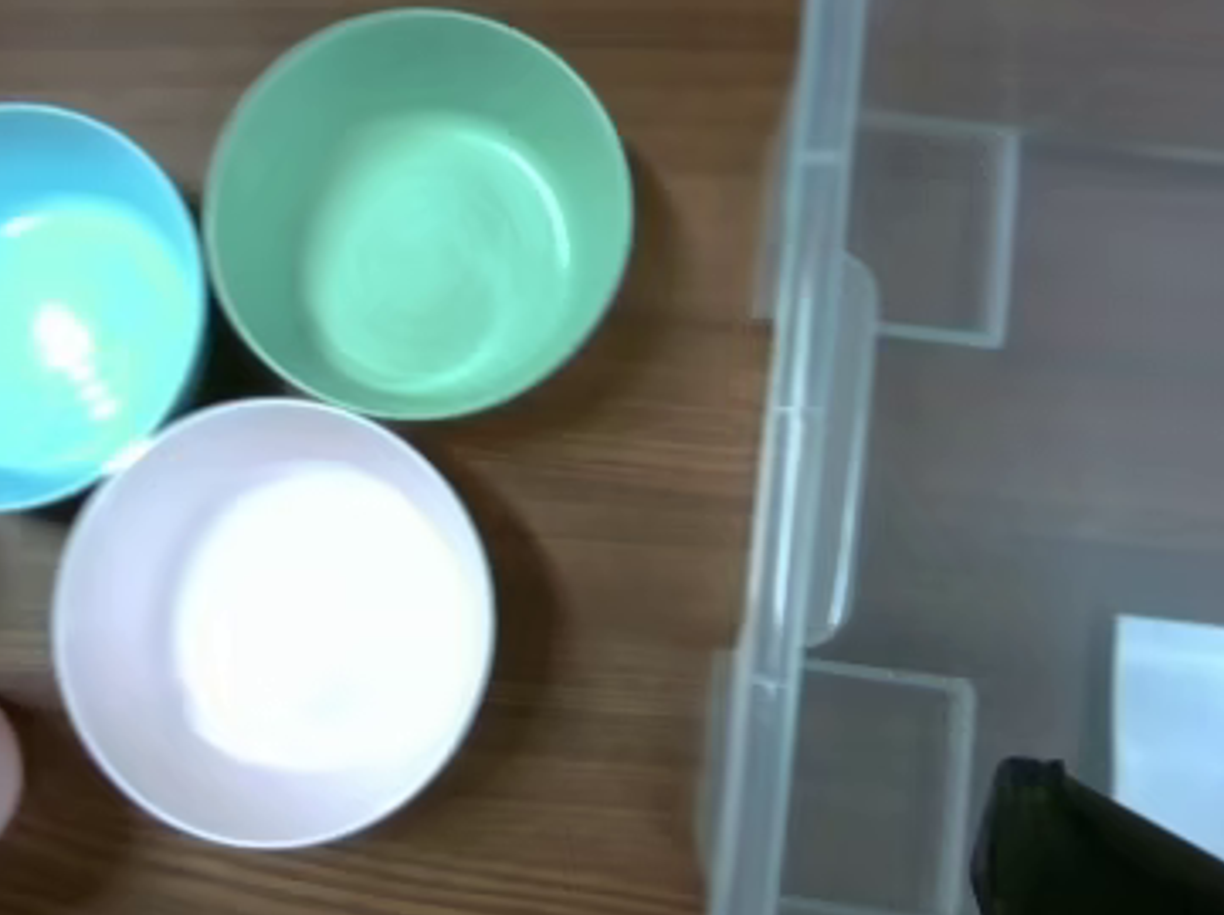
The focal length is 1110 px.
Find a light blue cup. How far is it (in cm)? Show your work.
Location: (5, 279)
Opposite edges: (1, 106), (1, 510)
Apparent size = 510 - 106 = 404 px
Actual size ~ 11.8 cm
Distance from the camera = focal length * actual size / apparent size = 1110 * 11.8 / 404 = 32.4 cm
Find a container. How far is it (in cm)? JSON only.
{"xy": [1151, 289], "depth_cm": 33.3}
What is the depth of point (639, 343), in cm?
34.5
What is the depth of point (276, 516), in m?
0.339
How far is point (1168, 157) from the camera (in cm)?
33.6
